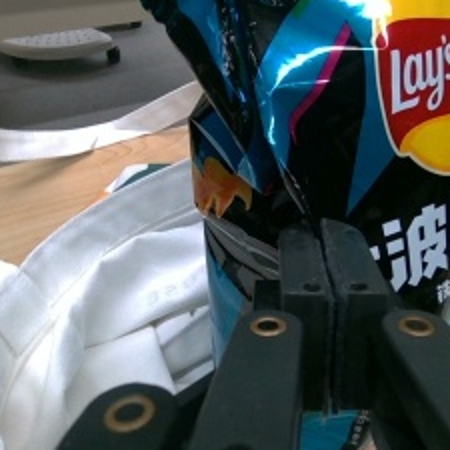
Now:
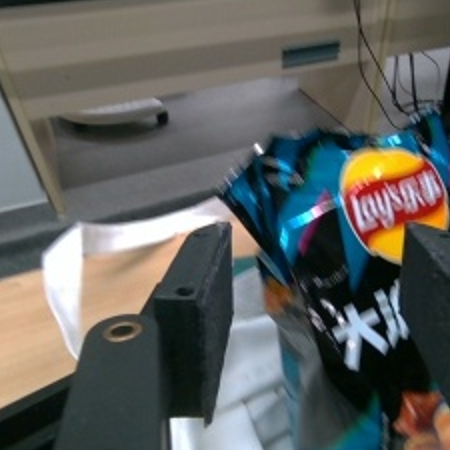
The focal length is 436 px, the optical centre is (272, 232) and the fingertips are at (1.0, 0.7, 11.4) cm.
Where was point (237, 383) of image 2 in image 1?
[142, 302]
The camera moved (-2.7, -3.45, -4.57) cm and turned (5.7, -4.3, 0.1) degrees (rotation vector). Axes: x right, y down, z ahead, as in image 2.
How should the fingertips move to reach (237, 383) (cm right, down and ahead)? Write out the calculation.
Same point in image 1: (142, 302)
Lens distortion: small
Corrected for the turn = (142, 302) rotated by (-5.7, 4.3, -0.1) degrees = (175, 346)
Parallax in x = 175 - 237 = -62 px
Pixels from centre = 175 - 272 = -97 px
Depth = (focal length * move right - pixels from centre * move ahead) / parallax = (436 * (-2.7) - (-97) * (-4.57)) / (-62) = (-1177.2 - 443.29) / (-62) = -1620.49 / (-62) = 26.1 cm
Right of the camera = (x - centre x) * depth / focal length = (237 - 272) * 26.1 / 436 = -2.1 cm
Down from the camera = (y - centre y) * depth / focal length = (383 - 232) * 26.1 / 436 = 9.0 cm
Offset = (right, down, depth) - fingertips = (-2.1, 9.0, 26.1) - (1.0, 0.7, 11.4) = (-3.1, 8.3, 14.7) cm
Would closing now pinch that exact spot? no
